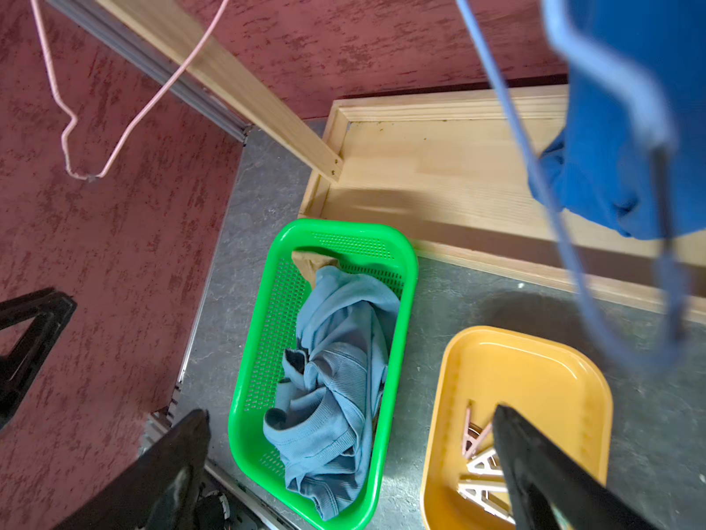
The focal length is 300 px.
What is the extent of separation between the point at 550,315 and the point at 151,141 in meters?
0.815

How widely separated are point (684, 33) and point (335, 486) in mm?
492

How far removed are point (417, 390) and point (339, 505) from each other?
0.560 feet

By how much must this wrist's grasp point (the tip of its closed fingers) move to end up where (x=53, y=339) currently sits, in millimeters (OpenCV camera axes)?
(-223, 3, 122)

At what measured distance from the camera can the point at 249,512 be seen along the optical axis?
0.539 meters

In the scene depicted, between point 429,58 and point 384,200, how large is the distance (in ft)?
0.700

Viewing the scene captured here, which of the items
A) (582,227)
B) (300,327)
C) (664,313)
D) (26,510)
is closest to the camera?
(664,313)

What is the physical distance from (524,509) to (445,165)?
18.75 inches

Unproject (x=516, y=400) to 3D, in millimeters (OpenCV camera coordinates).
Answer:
(209, 161, 387)

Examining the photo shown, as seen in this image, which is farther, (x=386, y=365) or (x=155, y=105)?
(x=155, y=105)

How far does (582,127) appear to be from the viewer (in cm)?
27.8

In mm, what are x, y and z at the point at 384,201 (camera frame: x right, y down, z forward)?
(55, -108, 534)

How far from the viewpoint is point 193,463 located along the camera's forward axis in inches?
3.41

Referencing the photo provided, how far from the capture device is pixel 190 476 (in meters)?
0.086

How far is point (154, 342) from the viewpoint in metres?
0.721

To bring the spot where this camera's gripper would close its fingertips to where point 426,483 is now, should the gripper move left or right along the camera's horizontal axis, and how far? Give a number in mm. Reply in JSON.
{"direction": "right", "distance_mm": 89}

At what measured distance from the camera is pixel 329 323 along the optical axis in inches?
18.43

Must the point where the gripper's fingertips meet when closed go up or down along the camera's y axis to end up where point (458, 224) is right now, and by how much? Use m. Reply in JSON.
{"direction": "up", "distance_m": 0.108}

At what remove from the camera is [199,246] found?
78.3cm

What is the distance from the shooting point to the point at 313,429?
0.362m

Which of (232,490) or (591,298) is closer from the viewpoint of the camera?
(591,298)

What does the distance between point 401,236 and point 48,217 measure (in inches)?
24.87

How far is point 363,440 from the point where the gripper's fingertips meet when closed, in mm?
331

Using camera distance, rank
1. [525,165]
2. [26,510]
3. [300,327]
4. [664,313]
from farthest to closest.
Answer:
[26,510] → [300,327] → [525,165] → [664,313]

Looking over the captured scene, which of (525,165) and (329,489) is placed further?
(525,165)

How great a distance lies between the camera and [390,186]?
53.4 cm

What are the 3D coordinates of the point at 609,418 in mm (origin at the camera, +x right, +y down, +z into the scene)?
(250, 140, 297)
